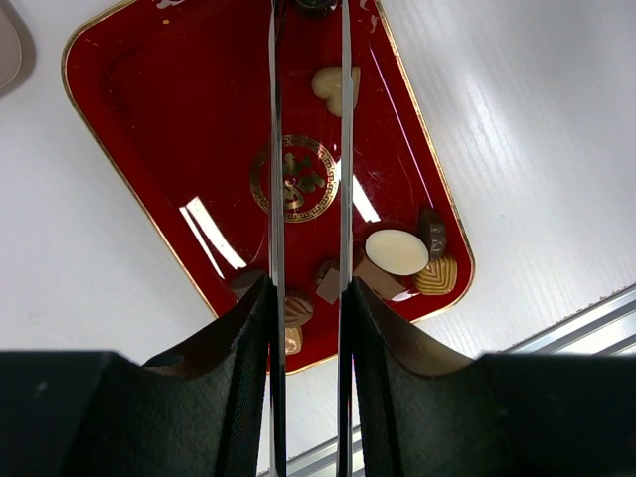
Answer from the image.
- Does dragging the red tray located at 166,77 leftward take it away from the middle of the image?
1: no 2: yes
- 2: yes
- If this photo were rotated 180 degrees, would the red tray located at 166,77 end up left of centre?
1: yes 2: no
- 2: no
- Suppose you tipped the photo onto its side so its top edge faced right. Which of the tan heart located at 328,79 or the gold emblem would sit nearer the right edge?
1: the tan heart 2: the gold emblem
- 1: the tan heart
